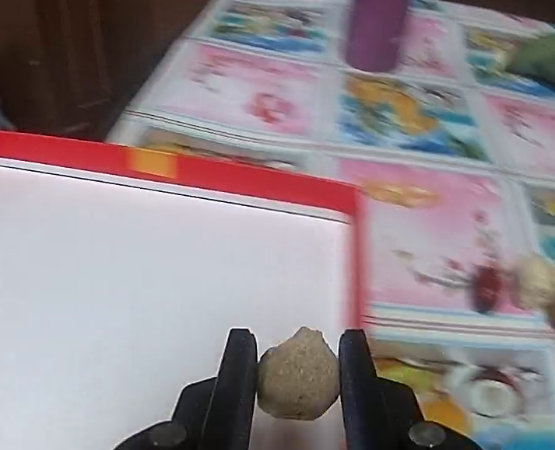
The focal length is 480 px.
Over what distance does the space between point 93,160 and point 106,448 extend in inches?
7.07

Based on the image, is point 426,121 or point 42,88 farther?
point 42,88

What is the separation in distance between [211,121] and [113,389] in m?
0.233

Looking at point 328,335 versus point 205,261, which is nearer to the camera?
point 328,335

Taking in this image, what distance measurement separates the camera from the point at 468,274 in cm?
27.7

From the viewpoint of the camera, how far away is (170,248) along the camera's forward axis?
0.265m

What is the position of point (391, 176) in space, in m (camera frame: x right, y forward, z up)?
(0.082, 0.340, 0.035)

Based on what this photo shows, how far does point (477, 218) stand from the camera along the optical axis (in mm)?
313

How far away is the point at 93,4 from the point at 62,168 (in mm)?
1273

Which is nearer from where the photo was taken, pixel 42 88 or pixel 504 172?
pixel 504 172

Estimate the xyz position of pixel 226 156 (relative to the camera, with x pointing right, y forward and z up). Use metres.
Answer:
(-0.037, 0.345, 0.049)

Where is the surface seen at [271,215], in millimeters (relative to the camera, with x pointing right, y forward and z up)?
(-4, 292, 6)

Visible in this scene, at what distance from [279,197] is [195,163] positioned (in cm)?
5.4

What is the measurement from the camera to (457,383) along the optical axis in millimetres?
223

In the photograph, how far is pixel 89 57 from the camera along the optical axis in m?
1.419

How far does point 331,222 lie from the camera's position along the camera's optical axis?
29.4cm

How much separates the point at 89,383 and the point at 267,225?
139 millimetres

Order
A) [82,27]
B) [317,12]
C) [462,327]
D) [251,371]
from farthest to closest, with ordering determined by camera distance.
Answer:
1. [82,27]
2. [317,12]
3. [462,327]
4. [251,371]

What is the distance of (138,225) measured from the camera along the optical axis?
0.274m

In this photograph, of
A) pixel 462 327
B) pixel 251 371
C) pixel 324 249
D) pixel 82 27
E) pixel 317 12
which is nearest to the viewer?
pixel 251 371

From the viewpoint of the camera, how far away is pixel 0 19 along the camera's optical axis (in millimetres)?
1230

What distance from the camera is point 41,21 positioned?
123.7 cm

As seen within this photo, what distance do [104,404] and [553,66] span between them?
1.780 ft
